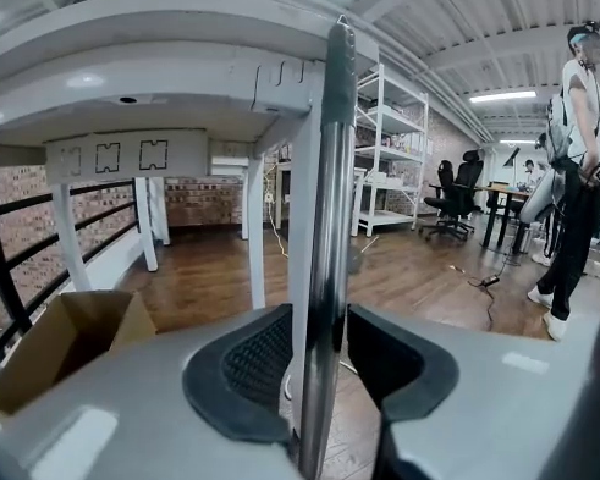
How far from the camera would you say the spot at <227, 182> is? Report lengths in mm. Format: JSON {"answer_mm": 1829}
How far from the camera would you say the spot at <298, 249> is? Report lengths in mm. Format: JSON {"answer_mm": 196}
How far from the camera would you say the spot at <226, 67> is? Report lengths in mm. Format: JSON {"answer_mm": 104}
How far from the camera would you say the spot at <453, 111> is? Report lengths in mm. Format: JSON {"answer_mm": 2918}
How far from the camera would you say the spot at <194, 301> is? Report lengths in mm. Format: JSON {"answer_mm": 898}
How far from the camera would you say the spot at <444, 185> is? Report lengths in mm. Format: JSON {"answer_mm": 2287}
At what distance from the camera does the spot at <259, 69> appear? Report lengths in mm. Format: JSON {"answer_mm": 112}
